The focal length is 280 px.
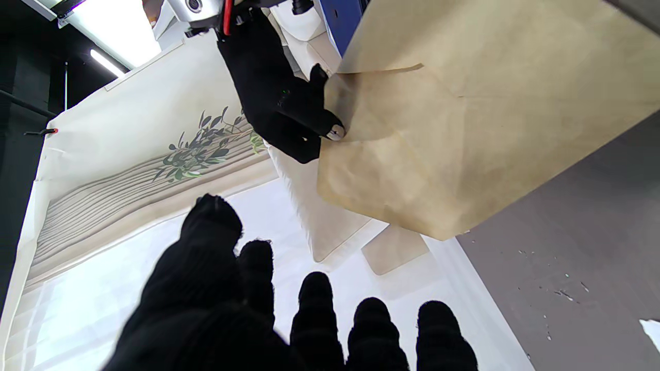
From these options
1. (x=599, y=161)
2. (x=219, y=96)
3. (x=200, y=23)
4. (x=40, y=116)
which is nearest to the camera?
(x=599, y=161)

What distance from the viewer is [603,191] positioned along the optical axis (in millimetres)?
181

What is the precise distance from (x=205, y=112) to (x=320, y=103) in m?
0.815

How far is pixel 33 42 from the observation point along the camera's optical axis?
2.570 metres

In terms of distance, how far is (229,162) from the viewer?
0.798 metres

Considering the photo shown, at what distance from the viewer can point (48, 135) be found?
3.683ft

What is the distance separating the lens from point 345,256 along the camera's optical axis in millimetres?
559

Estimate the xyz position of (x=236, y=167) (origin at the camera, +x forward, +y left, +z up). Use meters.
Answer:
(0.778, 0.231, 0.065)

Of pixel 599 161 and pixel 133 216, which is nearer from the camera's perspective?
pixel 599 161

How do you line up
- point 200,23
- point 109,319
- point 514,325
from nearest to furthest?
point 200,23
point 514,325
point 109,319

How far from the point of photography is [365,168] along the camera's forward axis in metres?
0.255

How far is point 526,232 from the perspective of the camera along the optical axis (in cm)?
28.8

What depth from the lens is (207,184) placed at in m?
0.763

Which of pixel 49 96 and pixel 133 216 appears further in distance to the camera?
pixel 49 96

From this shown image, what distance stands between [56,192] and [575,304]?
1.284m

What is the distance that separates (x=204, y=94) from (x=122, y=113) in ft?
1.109

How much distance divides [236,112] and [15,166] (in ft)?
7.905

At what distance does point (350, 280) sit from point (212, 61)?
2.965 feet

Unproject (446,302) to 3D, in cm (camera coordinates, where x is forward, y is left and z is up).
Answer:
(49.5, -22.3, -19.6)

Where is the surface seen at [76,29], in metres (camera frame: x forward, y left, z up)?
(2.788, 2.455, 1.630)

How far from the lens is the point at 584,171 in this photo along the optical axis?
18.9 centimetres

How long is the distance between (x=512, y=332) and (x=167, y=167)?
2.996 ft

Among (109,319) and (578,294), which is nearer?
(578,294)
